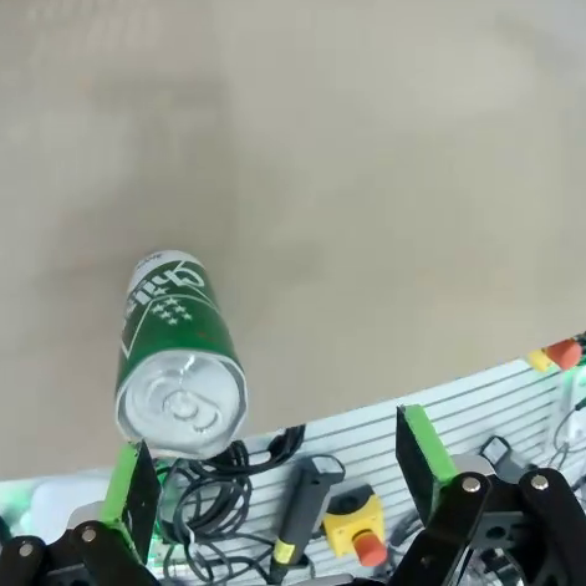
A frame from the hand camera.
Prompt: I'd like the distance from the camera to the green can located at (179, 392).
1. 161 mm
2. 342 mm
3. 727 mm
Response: 1

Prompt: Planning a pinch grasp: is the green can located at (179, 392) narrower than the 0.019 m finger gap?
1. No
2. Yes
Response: 1

